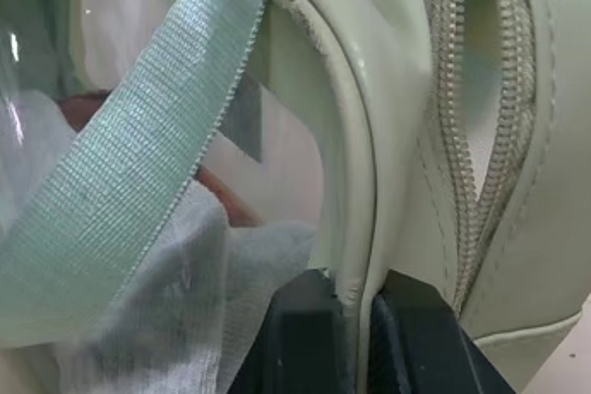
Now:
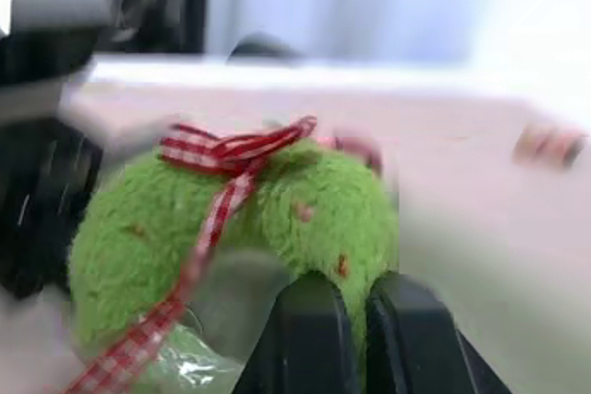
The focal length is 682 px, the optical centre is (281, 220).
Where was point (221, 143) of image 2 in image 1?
moved
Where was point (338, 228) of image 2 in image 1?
moved
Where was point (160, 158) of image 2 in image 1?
moved
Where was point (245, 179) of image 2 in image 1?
moved
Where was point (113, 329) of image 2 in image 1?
moved
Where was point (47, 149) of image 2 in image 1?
out of view
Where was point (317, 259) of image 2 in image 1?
moved
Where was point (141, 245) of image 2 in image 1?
moved
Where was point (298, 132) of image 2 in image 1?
moved
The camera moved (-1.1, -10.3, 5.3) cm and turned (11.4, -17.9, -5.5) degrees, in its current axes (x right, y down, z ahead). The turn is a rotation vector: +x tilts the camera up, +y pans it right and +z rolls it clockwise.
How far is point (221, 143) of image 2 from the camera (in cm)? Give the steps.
Match in image 1: it moved, so can't triangulate
Estimated depth ≈ 11.1 cm
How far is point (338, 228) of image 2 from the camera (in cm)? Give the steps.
Match in image 1: it moved, so can't triangulate
Estimated depth ≈ 9.7 cm
